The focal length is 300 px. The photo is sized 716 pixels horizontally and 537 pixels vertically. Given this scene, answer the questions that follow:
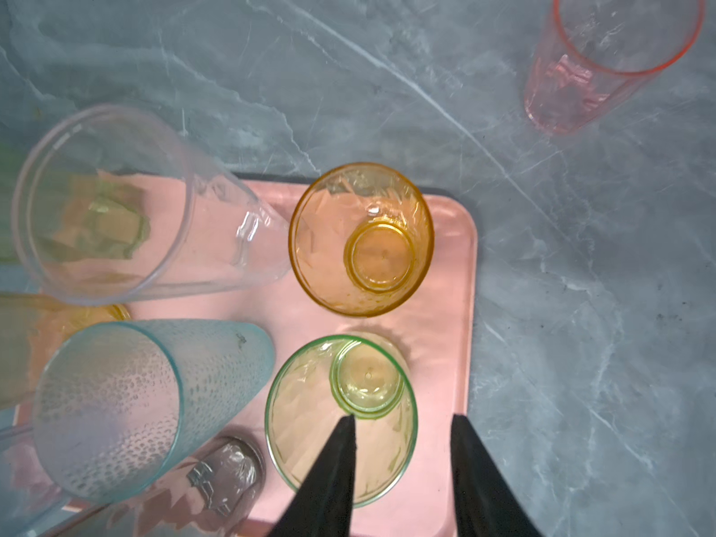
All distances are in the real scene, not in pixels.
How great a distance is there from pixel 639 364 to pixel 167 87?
19.04 inches

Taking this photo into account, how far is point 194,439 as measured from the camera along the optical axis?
0.174 metres

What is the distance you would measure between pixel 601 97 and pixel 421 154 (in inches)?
5.30

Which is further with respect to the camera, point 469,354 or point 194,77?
point 194,77

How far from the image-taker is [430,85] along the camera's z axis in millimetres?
264

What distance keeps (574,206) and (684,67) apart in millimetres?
153

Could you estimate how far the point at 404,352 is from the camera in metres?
0.249

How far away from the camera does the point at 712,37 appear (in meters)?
0.213

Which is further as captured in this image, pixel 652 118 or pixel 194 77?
pixel 194 77

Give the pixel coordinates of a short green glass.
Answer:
(304,405)

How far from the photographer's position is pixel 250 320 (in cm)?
28.1

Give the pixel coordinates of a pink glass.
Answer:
[603,70]

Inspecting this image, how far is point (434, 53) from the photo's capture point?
26.6 centimetres

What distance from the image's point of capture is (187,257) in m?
0.148

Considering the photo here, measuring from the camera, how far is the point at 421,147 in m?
0.262

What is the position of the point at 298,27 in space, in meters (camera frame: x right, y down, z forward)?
(-0.056, -0.219, 0.296)

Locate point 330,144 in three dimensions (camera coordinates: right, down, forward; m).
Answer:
(-0.023, -0.108, 0.281)

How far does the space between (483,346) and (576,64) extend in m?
0.194

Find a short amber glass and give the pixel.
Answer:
(360, 241)
